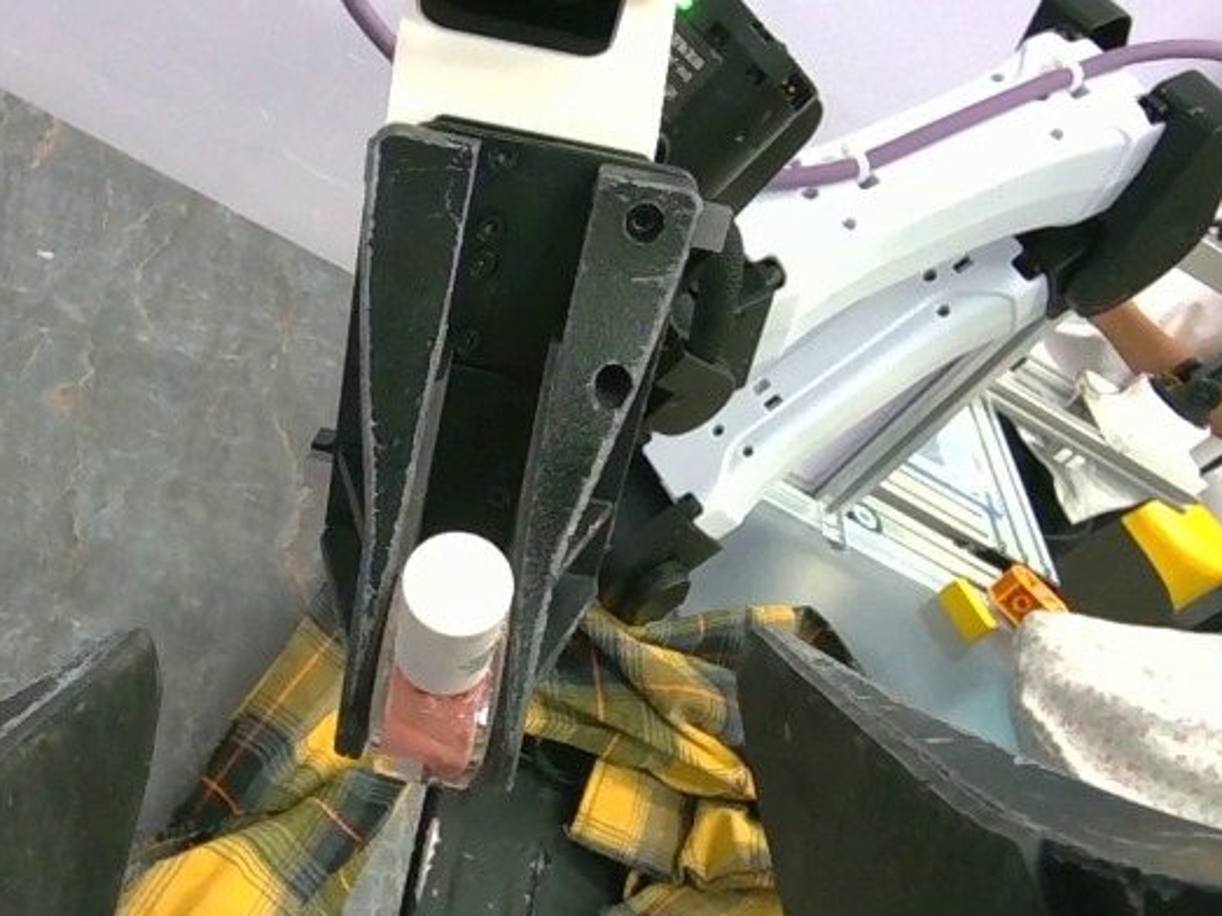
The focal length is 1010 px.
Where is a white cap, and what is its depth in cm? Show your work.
Pixel: (456, 585)
Opposite edges: (397, 600), (504, 626)
Apparent size = sqrt((504 - 397)^2 + (626 - 600)^2) = 110 px
Real size ≈ 1.5 cm
Distance = focal length * real size / apparent size = 1010 * 1.5 / 110 = 13.8 cm
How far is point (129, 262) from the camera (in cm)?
67.3
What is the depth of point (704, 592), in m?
0.74
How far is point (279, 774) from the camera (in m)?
0.44
